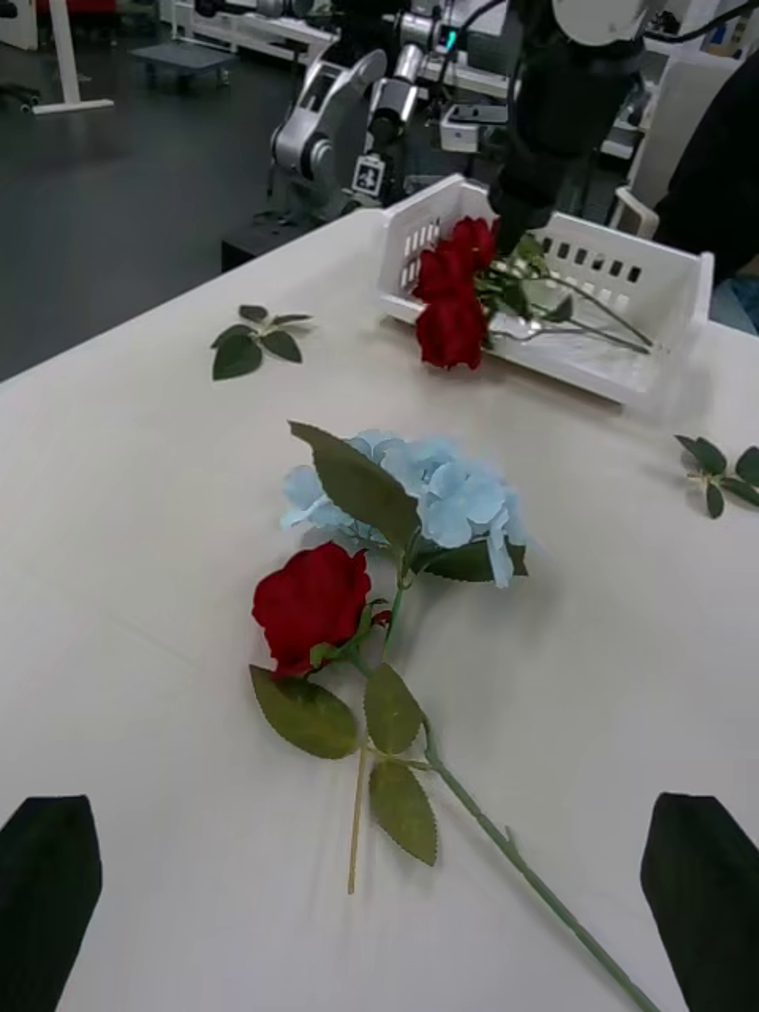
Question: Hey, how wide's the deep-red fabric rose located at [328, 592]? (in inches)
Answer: 2.6 inches

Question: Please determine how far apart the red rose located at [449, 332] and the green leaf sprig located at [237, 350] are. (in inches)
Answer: 8.8 inches

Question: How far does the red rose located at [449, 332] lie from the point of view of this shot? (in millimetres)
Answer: 649 millimetres

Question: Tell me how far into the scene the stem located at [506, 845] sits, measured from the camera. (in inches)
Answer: 13.0 inches

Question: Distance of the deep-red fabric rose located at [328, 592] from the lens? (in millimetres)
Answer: 363 millimetres

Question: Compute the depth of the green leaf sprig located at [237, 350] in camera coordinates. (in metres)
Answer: 0.650 metres

